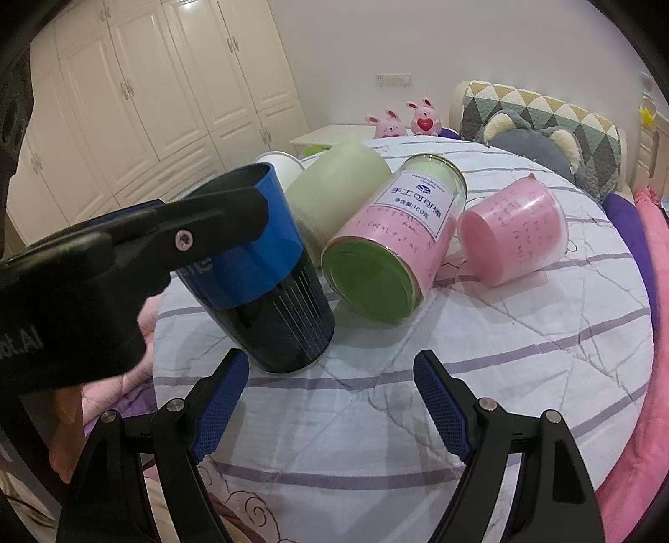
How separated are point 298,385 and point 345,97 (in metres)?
1.827

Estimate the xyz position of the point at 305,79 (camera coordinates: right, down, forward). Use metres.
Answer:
(-0.183, -1.571, 1.489)

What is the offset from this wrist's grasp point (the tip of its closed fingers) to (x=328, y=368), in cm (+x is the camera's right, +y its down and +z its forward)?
(-0.2, 1.3, 2.1)

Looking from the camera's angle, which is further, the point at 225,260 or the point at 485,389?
the point at 485,389

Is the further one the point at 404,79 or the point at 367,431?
the point at 404,79

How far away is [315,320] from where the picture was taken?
14.2 centimetres

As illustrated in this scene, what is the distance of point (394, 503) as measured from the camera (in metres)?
0.085

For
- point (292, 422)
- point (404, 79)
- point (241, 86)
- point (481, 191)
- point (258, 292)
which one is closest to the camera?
point (258, 292)

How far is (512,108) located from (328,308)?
1.028 meters

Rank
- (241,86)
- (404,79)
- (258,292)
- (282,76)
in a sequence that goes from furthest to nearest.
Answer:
(282,76) > (241,86) > (404,79) > (258,292)

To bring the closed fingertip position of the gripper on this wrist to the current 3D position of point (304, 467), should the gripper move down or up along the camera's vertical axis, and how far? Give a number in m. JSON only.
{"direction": "down", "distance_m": 0.057}

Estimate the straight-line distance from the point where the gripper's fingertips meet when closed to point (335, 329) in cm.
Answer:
4.1

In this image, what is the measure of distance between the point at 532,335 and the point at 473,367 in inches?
1.93

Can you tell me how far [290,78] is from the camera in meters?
1.564

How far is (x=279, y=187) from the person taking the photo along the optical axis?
0.324 feet

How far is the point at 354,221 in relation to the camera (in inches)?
5.65

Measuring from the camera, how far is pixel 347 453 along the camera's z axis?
11.0cm

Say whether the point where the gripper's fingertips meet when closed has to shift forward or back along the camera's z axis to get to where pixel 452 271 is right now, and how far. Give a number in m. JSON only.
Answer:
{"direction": "forward", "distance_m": 0.048}

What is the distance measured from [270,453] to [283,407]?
0.029m

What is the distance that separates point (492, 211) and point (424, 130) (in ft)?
2.751

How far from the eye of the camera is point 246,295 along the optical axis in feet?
0.346

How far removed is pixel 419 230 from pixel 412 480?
13.0 centimetres

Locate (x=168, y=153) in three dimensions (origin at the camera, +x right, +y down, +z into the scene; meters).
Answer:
(-1.100, -0.903, 1.335)

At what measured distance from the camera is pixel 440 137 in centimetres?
39.1

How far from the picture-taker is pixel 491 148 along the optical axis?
326mm

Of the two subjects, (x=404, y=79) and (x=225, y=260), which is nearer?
(x=225, y=260)

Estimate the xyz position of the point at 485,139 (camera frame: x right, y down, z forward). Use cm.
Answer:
(54.2, -51.0, 67.1)
